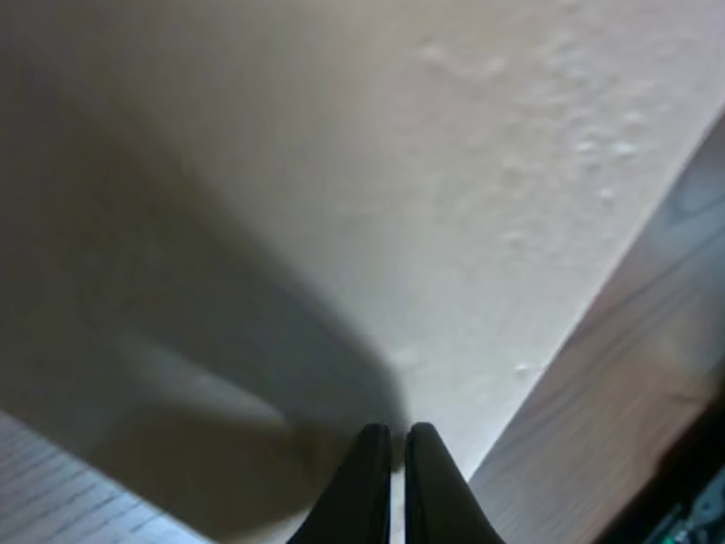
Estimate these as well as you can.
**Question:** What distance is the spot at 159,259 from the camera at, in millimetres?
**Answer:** 172

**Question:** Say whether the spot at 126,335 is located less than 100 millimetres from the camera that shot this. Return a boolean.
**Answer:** false

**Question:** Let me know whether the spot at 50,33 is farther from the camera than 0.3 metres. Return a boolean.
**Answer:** false

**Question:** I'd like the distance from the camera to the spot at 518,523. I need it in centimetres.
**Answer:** 30.2

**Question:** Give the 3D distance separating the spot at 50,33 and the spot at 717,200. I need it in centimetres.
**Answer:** 37.7

